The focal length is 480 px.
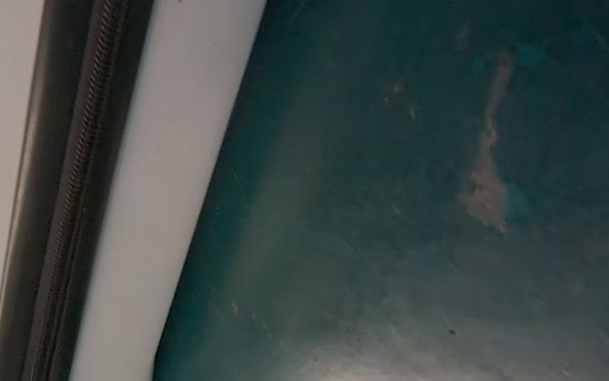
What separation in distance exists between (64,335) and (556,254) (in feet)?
0.60

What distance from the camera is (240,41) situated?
0.20 metres

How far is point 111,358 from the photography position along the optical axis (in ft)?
0.75

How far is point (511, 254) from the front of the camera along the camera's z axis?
191 millimetres

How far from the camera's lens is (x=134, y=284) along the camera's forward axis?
218 millimetres

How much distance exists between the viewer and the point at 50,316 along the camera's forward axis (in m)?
0.17

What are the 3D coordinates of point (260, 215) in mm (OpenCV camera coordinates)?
(-24, 12, 243)

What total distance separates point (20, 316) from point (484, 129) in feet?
0.59

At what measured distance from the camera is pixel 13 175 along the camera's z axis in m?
0.13

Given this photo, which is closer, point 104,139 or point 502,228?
point 104,139

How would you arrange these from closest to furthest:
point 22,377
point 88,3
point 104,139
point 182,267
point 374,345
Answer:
1. point 88,3
2. point 104,139
3. point 22,377
4. point 374,345
5. point 182,267

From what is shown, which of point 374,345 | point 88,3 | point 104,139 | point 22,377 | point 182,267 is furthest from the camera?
point 182,267

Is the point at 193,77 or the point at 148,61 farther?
the point at 193,77

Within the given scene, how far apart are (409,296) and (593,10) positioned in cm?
10.8

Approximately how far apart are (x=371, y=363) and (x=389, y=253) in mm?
48

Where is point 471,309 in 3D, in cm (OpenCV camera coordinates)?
(5.9, 4.2, 20.0)

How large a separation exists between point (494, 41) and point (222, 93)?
101 millimetres

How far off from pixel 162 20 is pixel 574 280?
0.16 m

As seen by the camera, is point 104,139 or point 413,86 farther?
point 413,86

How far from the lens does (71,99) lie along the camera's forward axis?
137mm

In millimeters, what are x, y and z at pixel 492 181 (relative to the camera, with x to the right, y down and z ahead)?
(63, -3, 191)

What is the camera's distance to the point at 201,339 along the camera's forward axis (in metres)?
0.28

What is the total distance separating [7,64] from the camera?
0.12 metres
